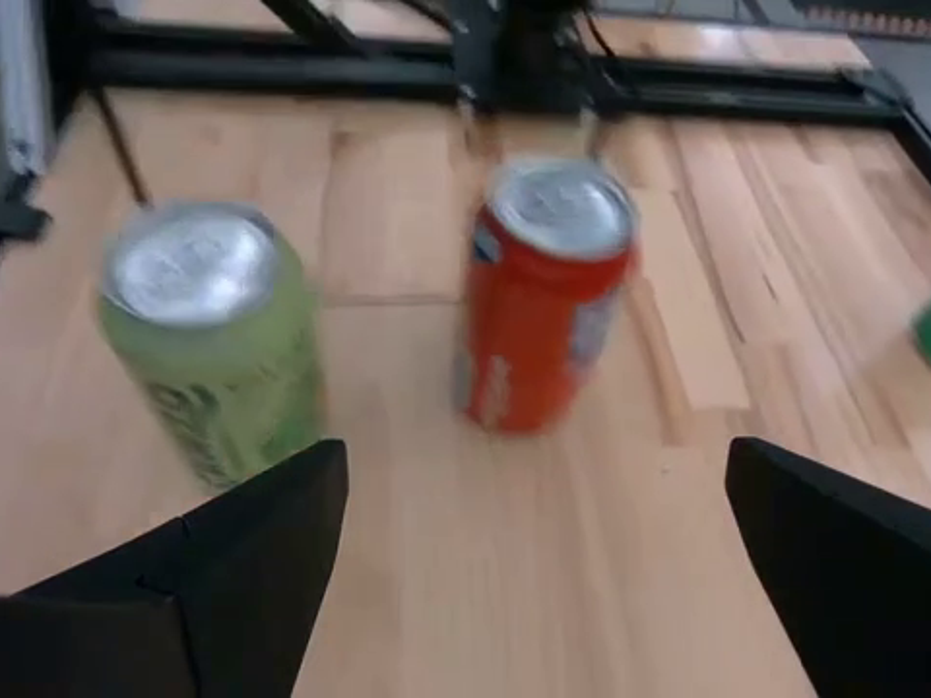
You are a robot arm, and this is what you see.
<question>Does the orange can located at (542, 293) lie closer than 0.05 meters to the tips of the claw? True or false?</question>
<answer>false</answer>
